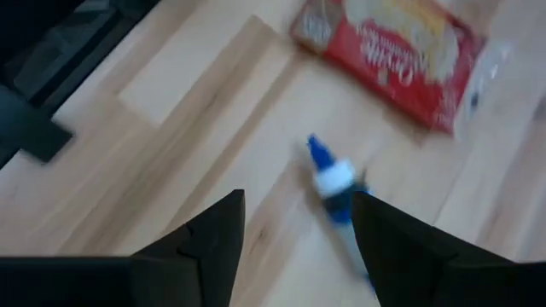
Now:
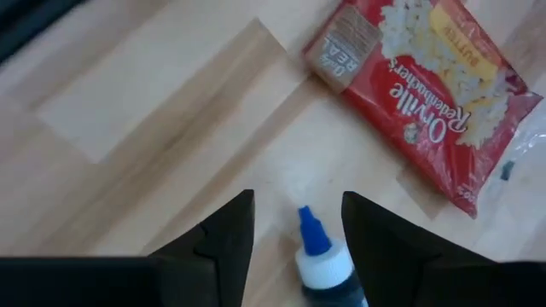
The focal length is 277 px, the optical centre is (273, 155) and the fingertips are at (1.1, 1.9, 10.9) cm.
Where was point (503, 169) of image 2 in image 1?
[473, 97]
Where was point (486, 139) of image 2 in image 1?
[448, 74]
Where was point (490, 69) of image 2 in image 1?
[438, 21]
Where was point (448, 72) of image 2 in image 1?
[404, 27]
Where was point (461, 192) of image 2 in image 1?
[438, 119]
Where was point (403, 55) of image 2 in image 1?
[366, 19]
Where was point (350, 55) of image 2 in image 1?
[324, 26]
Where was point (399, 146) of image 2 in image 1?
[378, 90]
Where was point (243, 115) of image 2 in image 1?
[254, 82]
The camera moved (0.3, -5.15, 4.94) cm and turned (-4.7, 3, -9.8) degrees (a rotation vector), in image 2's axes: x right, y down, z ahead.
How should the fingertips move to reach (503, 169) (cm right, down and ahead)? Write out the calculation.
Match in image 1: (473, 97)
Lens distortion: small
Corrected for the turn = (473, 97) rotated by (4.7, -3, 9.8) degrees = (463, 109)
Parallax in y = 109 - 169 = -60 px
Pixels from centre = 109 - 155 = -46 px
Depth = (focal length · move down - pixels from centre · move ahead) / parallax = (277 · (-5.15) - (-46) · 4.94) / (-60) = (-1426.55 - (-227.24)) / (-60) = -1199.31 / (-60) = 20.0 cm
Right of the camera ≈ 16.8 cm
Down from the camera ≈ 1.0 cm
Offset = (right, down, depth) - fingertips = (16.8, 1.0, 20.0) - (1.1, 1.9, 10.9) = (15.7, -0.9, 9.1) cm
Between the fingers? no
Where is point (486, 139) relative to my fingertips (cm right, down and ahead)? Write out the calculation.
Match in image 1: (448, 74)
Lens distortion: small
Corrected for the turn = (448, 74) rotated by (4.7, -3, 9.8) degrees = (445, 82)
Parallax in y = 82 - 139 = -57 px
Pixels from centre = 82 - 155 = -73 px
Depth = (focal length · move down - pixels from centre · move ahead) / parallax = (277 · (-5.15) - (-73) · 4.94) / (-57) = (-1426.55 - (-360.62)) / (-57) = -1065.93 / (-57) = 18.7 cm
Right of the camera = (x - centre x) · depth / focal length = (486 - 273) · 18.7 / 277 = 14.4 cm
Down from the camera = (y - centre y) · depth / focal length = (139 - 155) · 18.7 / 277 = -1.1 cm
Offset = (right, down, depth) - fingertips = (14.4, -1.1, 18.7) - (1.1, 1.9, 10.9) = (13.3, -3.0, 7.8) cm
Between the fingers? no
